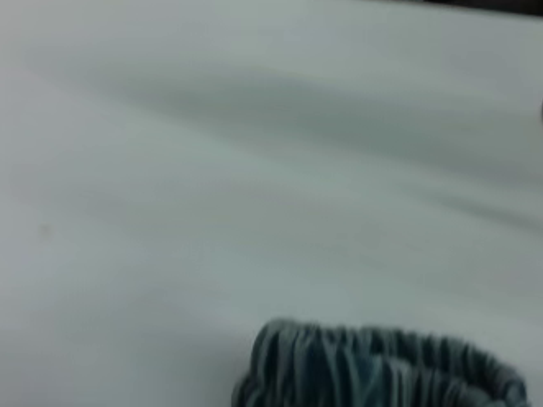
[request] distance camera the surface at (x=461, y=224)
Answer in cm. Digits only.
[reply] 43.9
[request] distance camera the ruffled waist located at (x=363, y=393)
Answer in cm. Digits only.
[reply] 29.0
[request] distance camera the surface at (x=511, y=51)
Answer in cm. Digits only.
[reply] 56.0
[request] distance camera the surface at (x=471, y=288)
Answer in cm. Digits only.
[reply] 40.8
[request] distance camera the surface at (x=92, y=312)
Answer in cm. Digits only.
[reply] 36.6
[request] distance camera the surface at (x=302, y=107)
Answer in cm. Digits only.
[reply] 49.1
